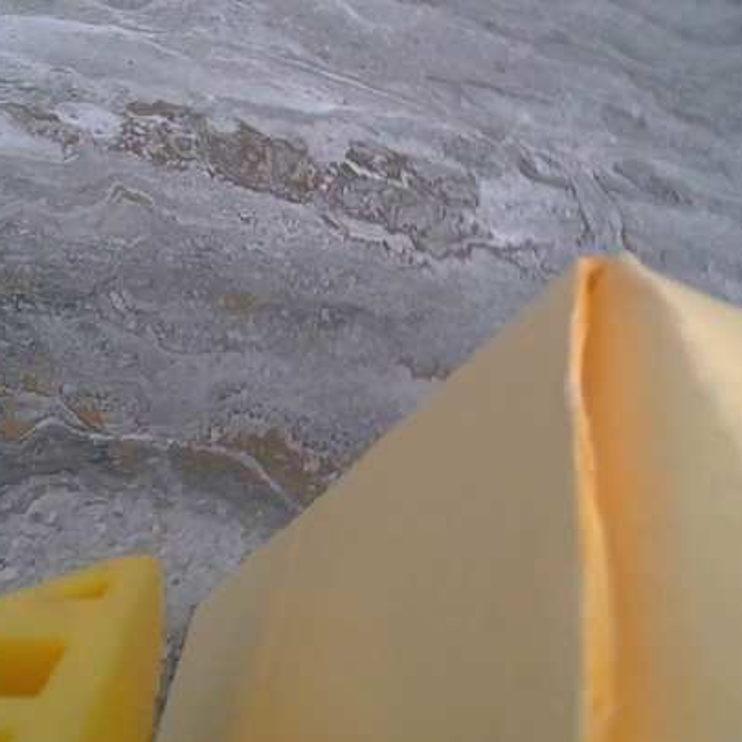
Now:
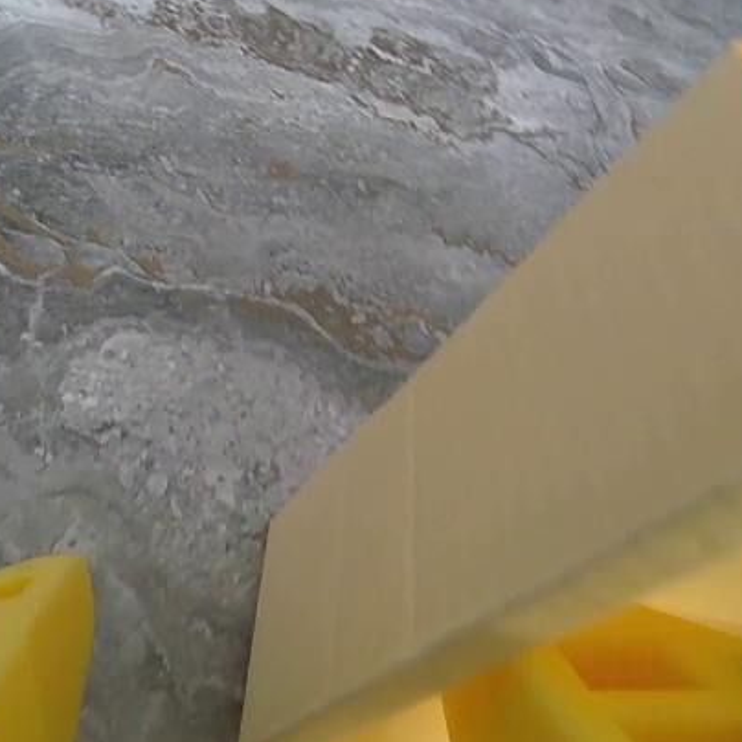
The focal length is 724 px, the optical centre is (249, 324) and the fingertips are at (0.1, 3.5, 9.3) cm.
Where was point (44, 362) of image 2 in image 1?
out of view
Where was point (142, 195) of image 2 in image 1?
[87, 336]
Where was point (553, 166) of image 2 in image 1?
[535, 282]
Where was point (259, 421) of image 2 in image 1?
[193, 588]
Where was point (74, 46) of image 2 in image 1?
[31, 177]
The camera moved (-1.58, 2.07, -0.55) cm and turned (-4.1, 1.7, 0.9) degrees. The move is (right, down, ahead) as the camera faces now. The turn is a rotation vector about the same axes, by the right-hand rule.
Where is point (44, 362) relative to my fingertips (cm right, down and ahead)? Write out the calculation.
Match in image 1: out of view, so can't triangulate
Depth ≈ 13.1 cm
Right of the camera = (x - centre x) × depth / focal length = (44 - 249) × 13.1 / 724 = -3.7 cm
Down from the camera = (y - centre y) × depth / focal length = (362 - 324) × 13.1 / 724 = 0.7 cm
From the fingertips = (right, down, depth) - fingertips = (-3.7, 0.7, 13.1) - (0.1, 3.5, 9.3) = (-3.8, -2.8, 3.8) cm
Between the fingers? no
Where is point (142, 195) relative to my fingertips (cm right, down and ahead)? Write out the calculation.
Match in image 1: (87, 336)
Lens distortion: small
Without the rotation = (87, 336) rotated by (4.1, -1.7, -0.9) degrees = (64, 287)
Shift in y = 287 - 195 = 92 px
Pixels from centre = 287 - 324 = -37 px
Depth = (focal length × move down - pixels from centre × move ahead) / shift = (724 × 2.07 - (-37) × (-0.55)) / 92 = (1498.68 - 20.35) / 92 = 1478.33 / 92 = 16.1 cm
Right of the camera = (x - centre x) × depth / focal length = (142 - 249) × 16.1 / 724 = -2.4 cm
Down from the camera = (y - centre y) × depth / focal length = (195 - 324) × 16.1 / 724 = -2.9 cm
From the fingertips = (right, down, depth) - fingertips = (-2.4, -2.9, 16.1) - (0.1, 3.5, 9.3) = (-2.5, -6.4, 6.8) cm
Between the fingers? no
